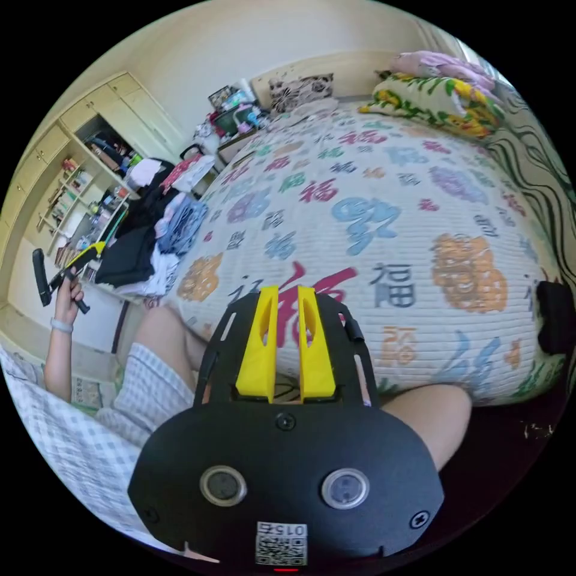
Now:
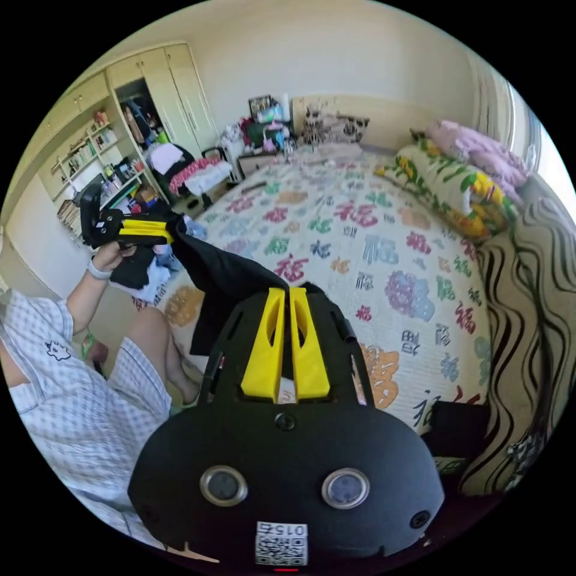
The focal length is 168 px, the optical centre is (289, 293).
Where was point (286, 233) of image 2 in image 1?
[297, 169]
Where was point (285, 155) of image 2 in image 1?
[263, 128]
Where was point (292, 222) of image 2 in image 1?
[299, 161]
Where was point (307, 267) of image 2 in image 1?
[338, 183]
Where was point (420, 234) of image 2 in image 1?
[433, 141]
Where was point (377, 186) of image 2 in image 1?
[369, 118]
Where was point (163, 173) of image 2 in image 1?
[148, 184]
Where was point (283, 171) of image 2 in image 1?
[268, 138]
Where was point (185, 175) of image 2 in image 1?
[170, 180]
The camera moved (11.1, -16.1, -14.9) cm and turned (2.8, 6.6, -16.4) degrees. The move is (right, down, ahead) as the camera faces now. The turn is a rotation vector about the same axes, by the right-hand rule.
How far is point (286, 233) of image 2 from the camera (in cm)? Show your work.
Same point in image 1: (297, 169)
Lens distortion: too large to triangulate
Depth by eye ≈ 73.4 cm
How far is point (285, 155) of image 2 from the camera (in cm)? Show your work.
Same point in image 1: (263, 128)
Lens distortion: too large to triangulate
Depth by eye ≈ 135.4 cm
